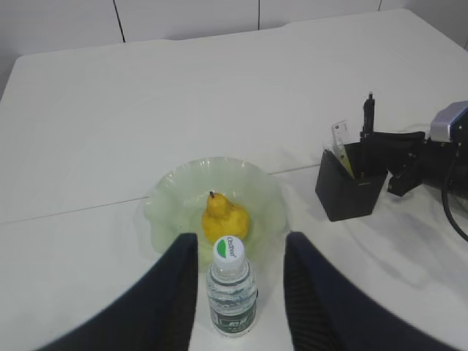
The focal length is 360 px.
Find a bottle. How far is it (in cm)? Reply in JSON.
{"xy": [231, 288], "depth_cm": 37.8}
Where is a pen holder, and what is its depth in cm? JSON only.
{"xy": [346, 197], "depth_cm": 54.9}
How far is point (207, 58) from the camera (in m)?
0.979
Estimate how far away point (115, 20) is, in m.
0.997
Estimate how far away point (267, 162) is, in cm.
69.4
